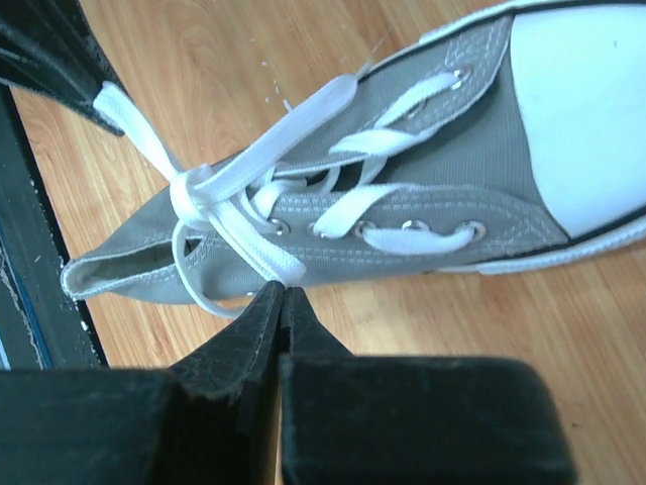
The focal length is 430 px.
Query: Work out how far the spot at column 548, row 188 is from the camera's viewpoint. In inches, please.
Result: ~5.0 in
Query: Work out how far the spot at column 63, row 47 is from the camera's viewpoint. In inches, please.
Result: ~5.5 in
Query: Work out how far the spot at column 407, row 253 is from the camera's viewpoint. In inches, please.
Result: ~5.7 in
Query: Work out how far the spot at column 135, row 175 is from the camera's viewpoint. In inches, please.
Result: ~10.7 in
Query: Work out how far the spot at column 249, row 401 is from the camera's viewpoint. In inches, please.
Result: ~2.5 in
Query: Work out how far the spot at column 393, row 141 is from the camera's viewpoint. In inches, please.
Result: ~5.5 in
